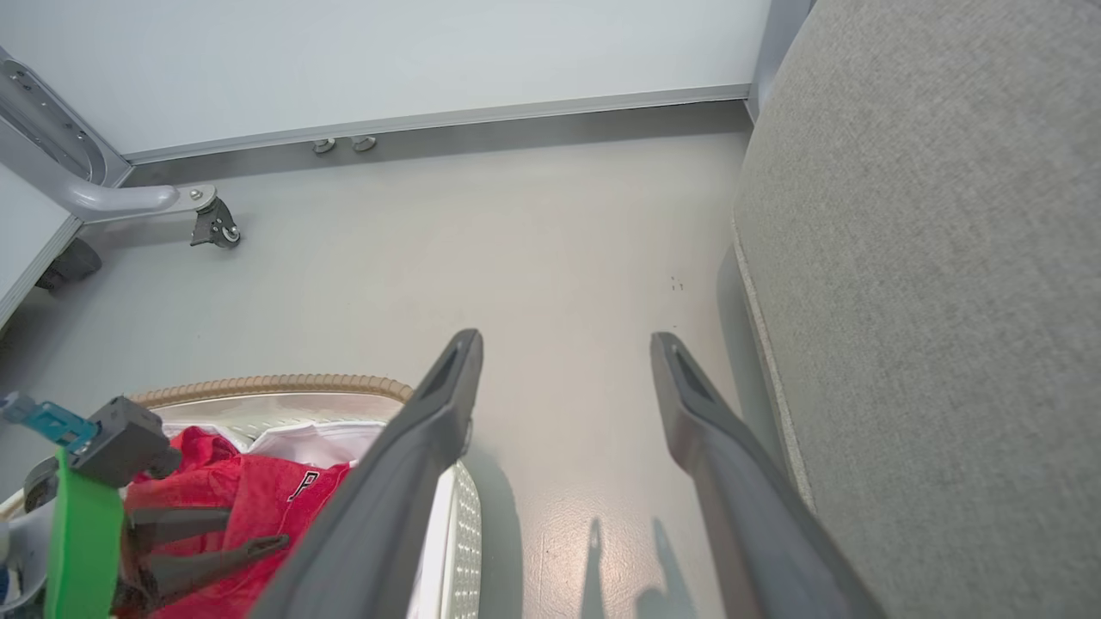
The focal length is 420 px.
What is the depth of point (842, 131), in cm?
19.7
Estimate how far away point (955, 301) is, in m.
0.137
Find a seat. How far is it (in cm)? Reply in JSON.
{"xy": [928, 259], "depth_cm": 14.7}
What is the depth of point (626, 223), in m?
0.523
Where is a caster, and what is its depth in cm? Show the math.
Location: (207, 220)
Edge pixels: (215, 244), (218, 199)
Apparent size = sqrt((218 - 215)**2 + (244 - 199)**2) = 45 px
Real size ~ 6.3 cm
Depth = focal length * real size / apparent size = 420 * 6.3 / 45 = 58.8 cm
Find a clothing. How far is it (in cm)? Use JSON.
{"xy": [249, 491], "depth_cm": 28.9}
